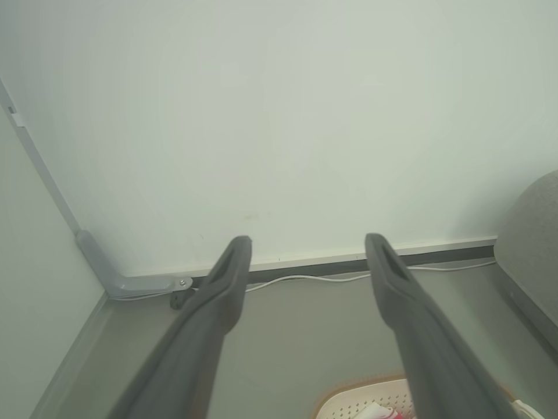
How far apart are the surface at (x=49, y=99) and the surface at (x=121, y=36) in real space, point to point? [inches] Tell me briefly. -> My estimate is 7 in.
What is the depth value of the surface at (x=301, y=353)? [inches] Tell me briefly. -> 24 in or so.
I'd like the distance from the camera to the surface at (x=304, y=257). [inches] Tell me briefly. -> The camera is 30 in from the surface at (x=304, y=257).
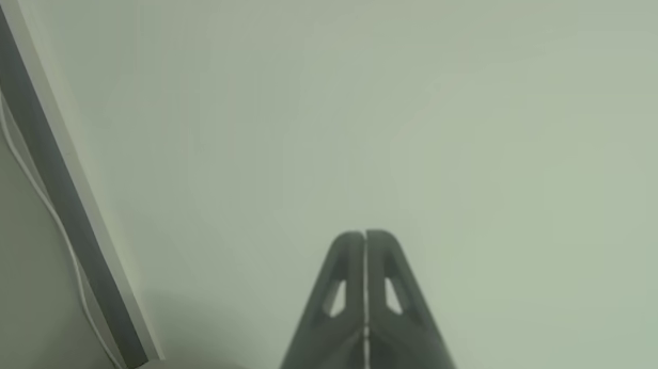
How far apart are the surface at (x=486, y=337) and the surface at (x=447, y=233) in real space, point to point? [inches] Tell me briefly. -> My estimate is 9 in.
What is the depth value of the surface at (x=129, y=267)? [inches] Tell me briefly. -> 34 in or so.
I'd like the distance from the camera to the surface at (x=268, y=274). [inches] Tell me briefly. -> The camera is 33 in from the surface at (x=268, y=274).
